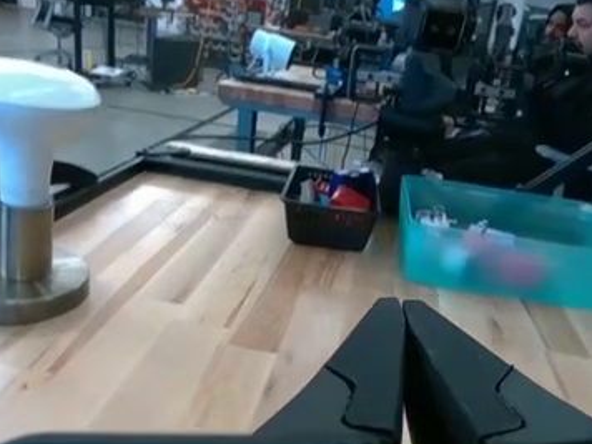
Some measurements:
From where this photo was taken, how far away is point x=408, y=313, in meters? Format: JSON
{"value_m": 0.096}
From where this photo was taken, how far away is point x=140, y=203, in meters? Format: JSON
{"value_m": 0.682}
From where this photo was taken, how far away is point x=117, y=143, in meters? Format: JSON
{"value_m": 3.368}
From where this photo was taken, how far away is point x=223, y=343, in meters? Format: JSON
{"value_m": 0.424}
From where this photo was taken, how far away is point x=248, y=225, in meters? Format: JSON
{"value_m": 0.655}
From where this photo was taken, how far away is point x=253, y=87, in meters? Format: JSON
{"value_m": 1.825}
